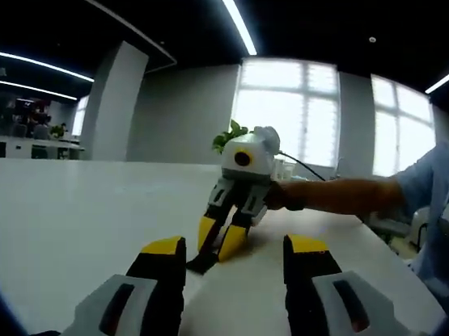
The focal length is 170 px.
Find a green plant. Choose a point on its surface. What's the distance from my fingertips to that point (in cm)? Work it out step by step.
Where the fingertips would meet: pixel (225, 225), depth ≈ 12.4 cm
Green plant: pixel (217, 145), depth ≈ 116.2 cm
Forward = object depth - fingertip depth = 116.2 - 12.4 = 103.8 cm
Right of the fingertips ≈ -7.7 cm
Down from the fingertips ≈ -14.1 cm
Distance = √(forward² + right² + down²) = √(103.8² + (-7.7)² + (-14.1)²) = 105.0 cm
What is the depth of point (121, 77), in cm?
229.1
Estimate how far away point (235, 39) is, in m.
2.246
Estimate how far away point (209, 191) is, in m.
0.560
